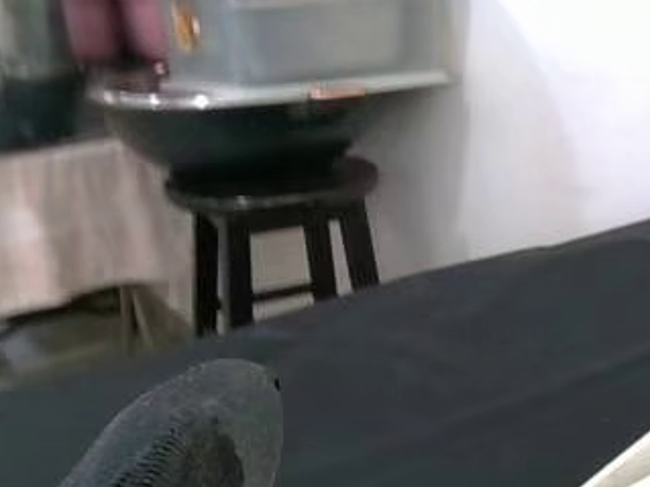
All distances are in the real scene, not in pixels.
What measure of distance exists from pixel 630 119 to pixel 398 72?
0.296 m

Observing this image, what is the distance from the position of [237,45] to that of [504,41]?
305 millimetres

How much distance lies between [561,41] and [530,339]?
491mm

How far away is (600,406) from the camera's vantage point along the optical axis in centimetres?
41.8

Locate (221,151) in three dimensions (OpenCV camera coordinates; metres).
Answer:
(-0.118, -0.106, 0.991)

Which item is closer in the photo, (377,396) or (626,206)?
(377,396)

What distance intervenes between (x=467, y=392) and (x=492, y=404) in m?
0.019

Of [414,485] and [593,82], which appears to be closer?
[414,485]

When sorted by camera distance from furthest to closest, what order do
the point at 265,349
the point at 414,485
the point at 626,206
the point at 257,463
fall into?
the point at 626,206
the point at 265,349
the point at 414,485
the point at 257,463

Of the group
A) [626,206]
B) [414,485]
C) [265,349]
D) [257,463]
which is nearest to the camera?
[257,463]

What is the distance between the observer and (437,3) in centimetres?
99.3

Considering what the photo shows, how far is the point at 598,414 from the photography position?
0.411 metres

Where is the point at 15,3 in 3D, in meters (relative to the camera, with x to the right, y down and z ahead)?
(-0.420, -0.328, 1.208)

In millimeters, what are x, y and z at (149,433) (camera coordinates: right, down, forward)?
(-16, 17, 77)

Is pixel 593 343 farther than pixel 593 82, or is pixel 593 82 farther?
pixel 593 82

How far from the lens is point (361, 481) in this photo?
0.357 meters

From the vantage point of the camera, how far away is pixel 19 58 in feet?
4.012

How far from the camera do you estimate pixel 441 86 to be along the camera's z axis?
1016 millimetres

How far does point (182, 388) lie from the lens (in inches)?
3.43

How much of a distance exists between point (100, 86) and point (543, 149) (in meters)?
0.544

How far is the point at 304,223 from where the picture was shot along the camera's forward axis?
40.84 inches

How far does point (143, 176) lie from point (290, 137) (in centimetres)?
35.3

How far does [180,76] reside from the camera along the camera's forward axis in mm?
1075
